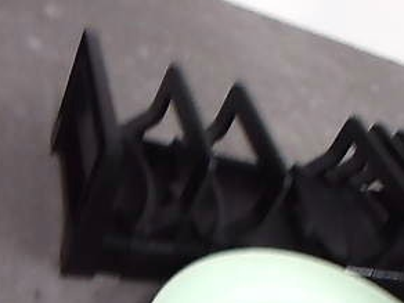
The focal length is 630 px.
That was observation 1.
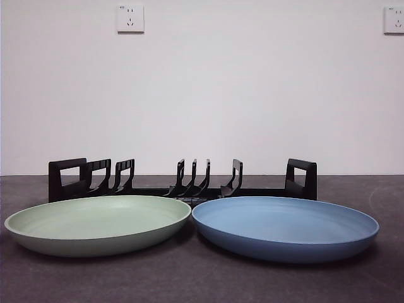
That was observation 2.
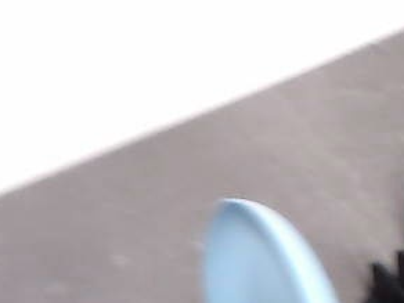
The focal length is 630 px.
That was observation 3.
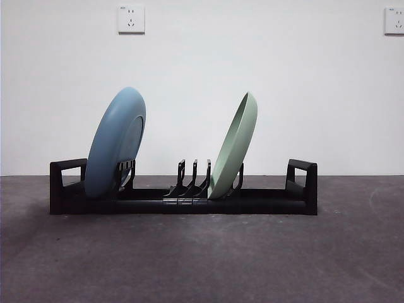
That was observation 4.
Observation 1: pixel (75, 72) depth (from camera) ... 38.2 cm
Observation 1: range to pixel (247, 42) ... 71.2 cm
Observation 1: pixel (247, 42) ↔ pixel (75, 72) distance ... 35.9 cm
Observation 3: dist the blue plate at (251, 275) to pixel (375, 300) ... 11.5 cm
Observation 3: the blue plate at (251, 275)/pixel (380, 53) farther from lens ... pixel (380, 53)
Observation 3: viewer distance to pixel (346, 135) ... 72.0 cm
